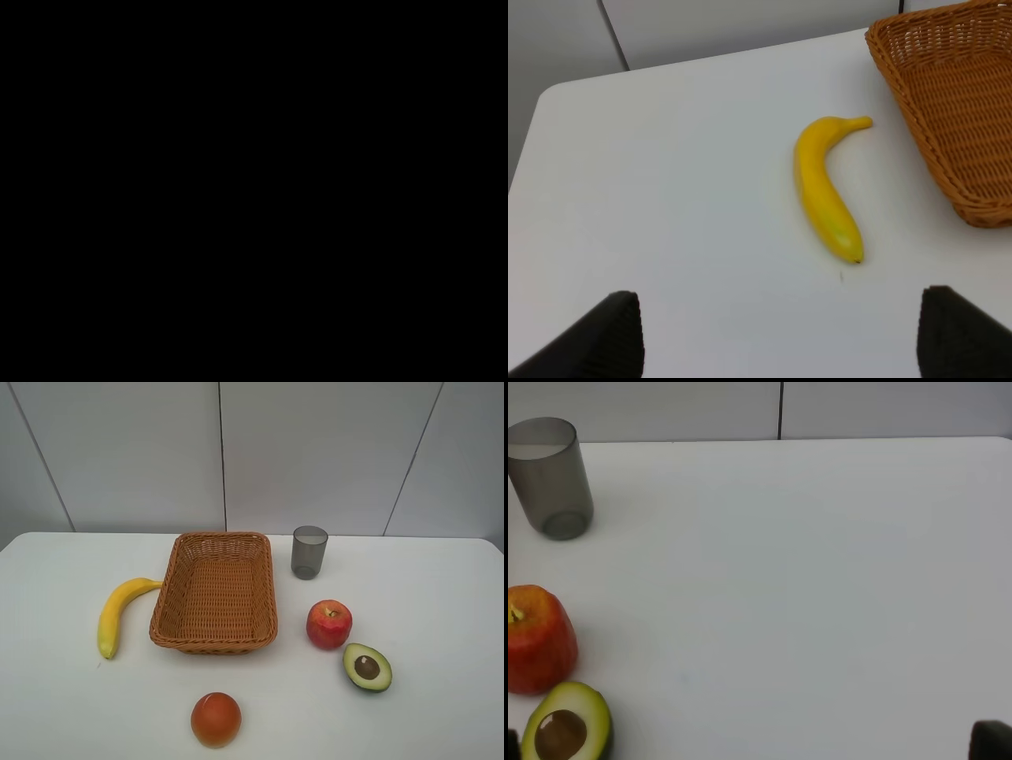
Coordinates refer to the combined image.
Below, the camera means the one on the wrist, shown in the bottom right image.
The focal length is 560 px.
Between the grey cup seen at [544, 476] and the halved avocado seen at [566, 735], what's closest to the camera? The halved avocado.
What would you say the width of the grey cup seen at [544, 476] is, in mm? Approx. 67 millimetres.
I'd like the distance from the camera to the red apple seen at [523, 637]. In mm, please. Approx. 401 millimetres.
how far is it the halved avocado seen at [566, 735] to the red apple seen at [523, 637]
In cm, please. Approx. 8.0 centimetres.
